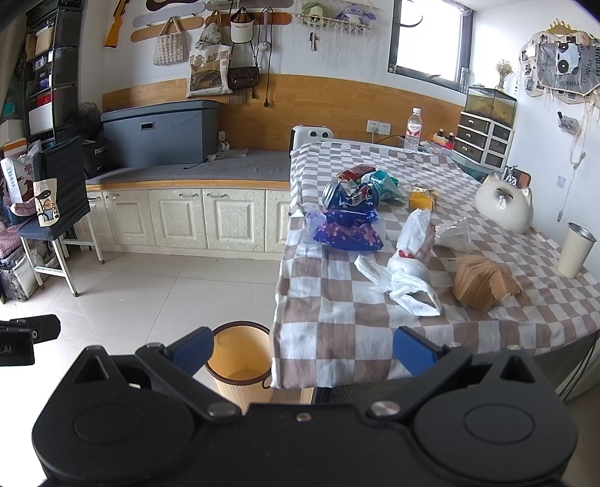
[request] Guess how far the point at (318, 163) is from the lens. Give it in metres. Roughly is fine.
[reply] About 0.80 metres
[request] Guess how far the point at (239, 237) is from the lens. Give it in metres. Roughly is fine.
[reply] About 1.53 metres
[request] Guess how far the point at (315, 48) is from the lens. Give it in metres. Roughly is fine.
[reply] About 1.41 metres
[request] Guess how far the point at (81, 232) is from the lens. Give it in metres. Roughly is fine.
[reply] About 1.46 metres
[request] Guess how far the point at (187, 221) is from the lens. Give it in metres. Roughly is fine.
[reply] About 1.46 metres
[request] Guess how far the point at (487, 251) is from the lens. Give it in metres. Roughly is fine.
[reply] About 0.44 metres
